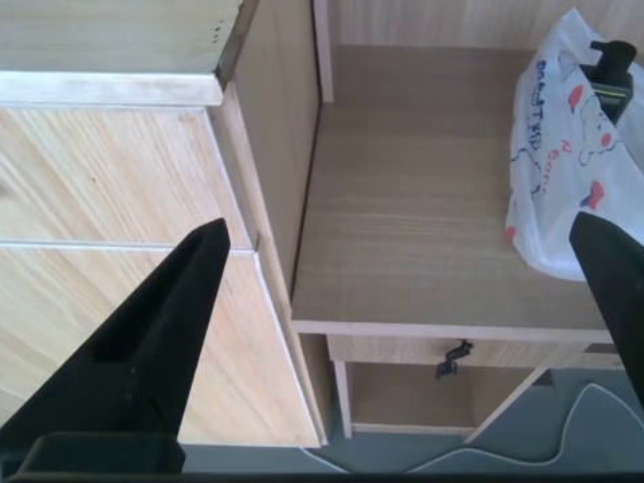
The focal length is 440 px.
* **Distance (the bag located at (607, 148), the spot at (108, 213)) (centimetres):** 39.7
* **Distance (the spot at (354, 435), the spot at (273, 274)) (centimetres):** 74.2
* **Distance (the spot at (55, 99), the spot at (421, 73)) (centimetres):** 51.5
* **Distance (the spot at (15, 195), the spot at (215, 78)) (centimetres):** 18.8
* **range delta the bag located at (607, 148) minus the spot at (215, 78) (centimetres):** 14.5
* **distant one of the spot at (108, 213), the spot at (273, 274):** spot at (273, 274)
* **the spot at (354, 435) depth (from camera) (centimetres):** 99.0
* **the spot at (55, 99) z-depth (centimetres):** 23.7
